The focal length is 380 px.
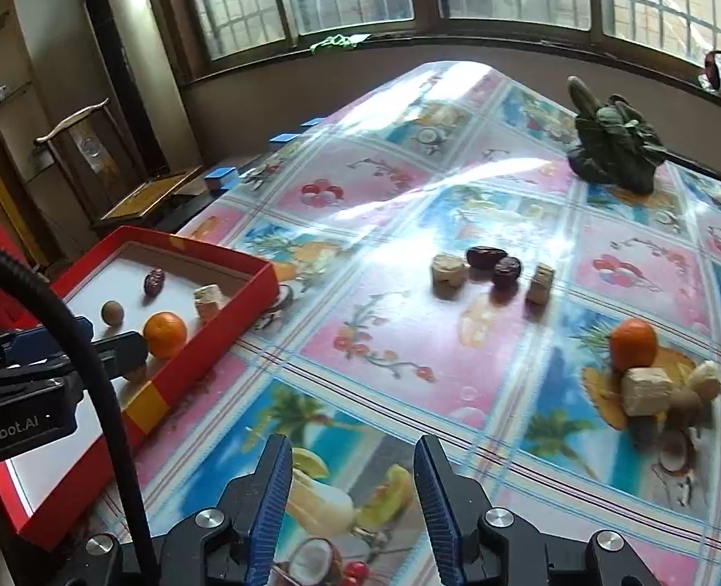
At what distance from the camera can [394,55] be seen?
1.210 meters

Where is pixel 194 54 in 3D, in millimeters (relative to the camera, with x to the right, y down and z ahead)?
(-877, -1362, 1652)

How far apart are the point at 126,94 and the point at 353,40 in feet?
3.596

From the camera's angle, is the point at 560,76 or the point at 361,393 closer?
the point at 361,393

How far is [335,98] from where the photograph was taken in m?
1.437

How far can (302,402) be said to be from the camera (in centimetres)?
21.5

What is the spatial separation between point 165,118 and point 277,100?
59.7 cm

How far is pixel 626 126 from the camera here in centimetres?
36.1

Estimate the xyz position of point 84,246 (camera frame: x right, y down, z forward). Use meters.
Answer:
(-1.442, -0.304, 1.614)

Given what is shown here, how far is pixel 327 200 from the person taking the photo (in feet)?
1.288

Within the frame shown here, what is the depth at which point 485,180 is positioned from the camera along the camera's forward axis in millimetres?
399

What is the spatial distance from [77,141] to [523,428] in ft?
6.132

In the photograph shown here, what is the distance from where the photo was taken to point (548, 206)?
34.4 centimetres

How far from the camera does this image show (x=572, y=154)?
0.397m

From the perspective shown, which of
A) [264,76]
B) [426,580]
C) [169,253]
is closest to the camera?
[426,580]

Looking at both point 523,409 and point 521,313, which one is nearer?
point 523,409

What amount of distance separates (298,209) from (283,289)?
12.3 centimetres
